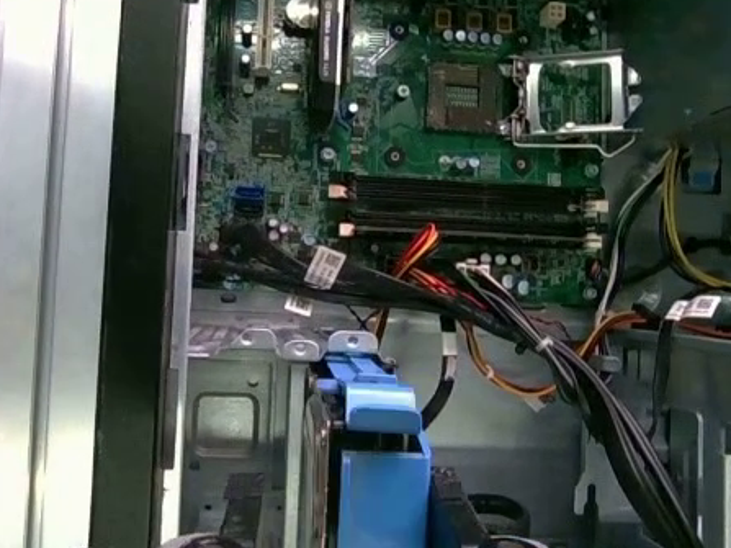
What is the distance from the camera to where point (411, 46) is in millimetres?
376

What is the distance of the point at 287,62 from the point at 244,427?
0.684ft

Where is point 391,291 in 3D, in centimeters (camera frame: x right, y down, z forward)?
(1.1, 0.8, 30.1)

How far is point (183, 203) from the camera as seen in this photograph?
20.5 centimetres

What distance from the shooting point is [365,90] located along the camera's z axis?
0.370 metres

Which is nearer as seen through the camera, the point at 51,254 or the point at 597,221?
the point at 51,254

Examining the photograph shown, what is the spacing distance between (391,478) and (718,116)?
0.869 ft

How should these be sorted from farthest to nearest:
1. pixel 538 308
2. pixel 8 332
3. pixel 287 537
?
1. pixel 538 308
2. pixel 8 332
3. pixel 287 537

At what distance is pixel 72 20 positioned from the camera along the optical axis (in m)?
0.357

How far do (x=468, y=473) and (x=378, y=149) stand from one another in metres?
0.198

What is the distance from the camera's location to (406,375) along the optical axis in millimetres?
390

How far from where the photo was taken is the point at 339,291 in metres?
0.302

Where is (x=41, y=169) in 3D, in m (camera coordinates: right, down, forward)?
(-0.185, -0.060, 0.353)

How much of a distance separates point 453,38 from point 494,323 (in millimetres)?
170

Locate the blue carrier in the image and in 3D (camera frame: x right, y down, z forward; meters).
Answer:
(376, 491), at (0.002, 0.050, 0.152)

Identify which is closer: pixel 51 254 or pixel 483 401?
pixel 51 254

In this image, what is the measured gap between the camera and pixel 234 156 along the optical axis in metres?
0.356

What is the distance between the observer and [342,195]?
349 mm
